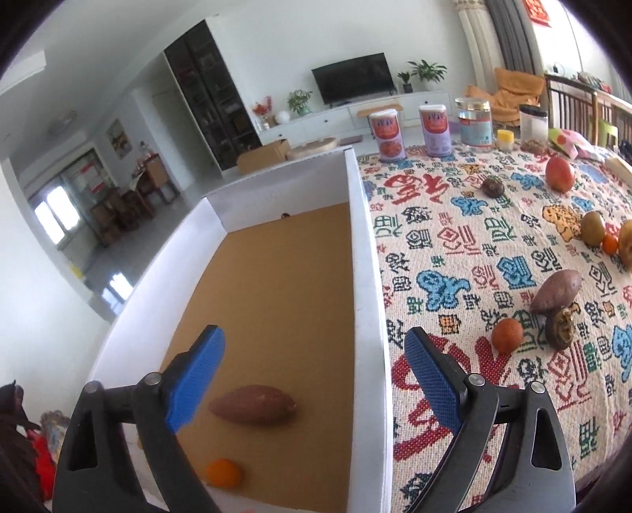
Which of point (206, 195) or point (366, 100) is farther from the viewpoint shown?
point (366, 100)

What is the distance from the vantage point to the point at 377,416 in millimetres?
93

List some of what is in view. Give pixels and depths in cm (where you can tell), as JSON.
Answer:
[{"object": "white box", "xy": [367, 253], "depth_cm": 17.4}, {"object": "sweet potato", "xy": [253, 405], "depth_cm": 18.0}, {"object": "small orange", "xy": [223, 472]}]

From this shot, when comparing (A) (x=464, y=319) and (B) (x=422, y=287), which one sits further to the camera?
(B) (x=422, y=287)

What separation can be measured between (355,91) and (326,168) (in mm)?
2674

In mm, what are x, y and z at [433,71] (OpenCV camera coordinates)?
(1343, -2115, 1839)

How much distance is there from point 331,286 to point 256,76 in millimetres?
3184

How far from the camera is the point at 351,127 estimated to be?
98.78 inches

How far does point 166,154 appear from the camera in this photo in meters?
3.363

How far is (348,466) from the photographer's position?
138 mm

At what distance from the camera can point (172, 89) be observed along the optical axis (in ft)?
10.232

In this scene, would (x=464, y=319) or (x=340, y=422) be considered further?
(x=464, y=319)

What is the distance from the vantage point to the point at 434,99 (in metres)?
2.019

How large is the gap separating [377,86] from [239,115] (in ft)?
5.750

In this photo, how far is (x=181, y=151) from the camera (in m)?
3.676

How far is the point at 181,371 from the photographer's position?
2.75 inches

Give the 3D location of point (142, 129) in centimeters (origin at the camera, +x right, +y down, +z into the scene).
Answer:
(-293.0, -226.8, 296.2)

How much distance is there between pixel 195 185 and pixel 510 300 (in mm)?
4299
